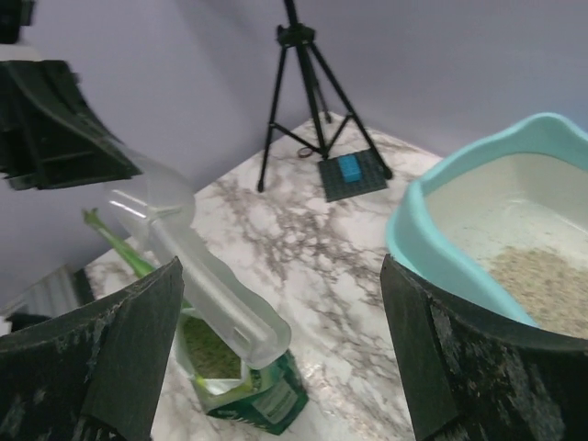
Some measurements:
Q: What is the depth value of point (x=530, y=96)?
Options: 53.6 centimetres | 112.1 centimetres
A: 53.6 centimetres
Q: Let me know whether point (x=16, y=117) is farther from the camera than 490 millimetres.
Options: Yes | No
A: No
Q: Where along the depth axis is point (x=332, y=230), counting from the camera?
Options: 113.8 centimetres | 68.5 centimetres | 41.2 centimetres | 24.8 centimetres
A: 68.5 centimetres
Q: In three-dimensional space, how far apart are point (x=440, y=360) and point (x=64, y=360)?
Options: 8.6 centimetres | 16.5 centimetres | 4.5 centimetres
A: 8.6 centimetres
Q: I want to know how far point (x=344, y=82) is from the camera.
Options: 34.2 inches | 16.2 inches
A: 34.2 inches
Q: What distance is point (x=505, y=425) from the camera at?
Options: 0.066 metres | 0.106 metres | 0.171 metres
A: 0.066 metres
